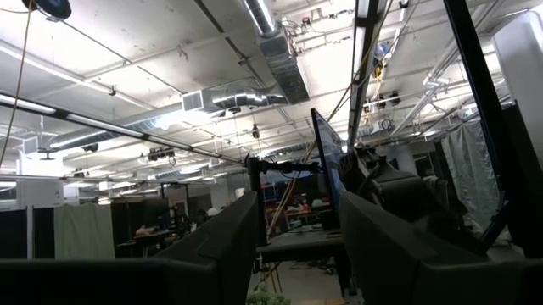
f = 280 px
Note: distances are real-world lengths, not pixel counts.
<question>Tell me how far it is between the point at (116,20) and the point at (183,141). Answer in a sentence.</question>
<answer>The point at (116,20) and the point at (183,141) are 295 cm apart.</answer>
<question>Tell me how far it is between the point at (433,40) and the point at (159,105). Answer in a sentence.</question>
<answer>The point at (433,40) and the point at (159,105) are 391 cm apart.</answer>
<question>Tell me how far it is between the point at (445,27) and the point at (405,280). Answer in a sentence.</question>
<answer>The point at (445,27) and the point at (405,280) are 422 cm apart.</answer>
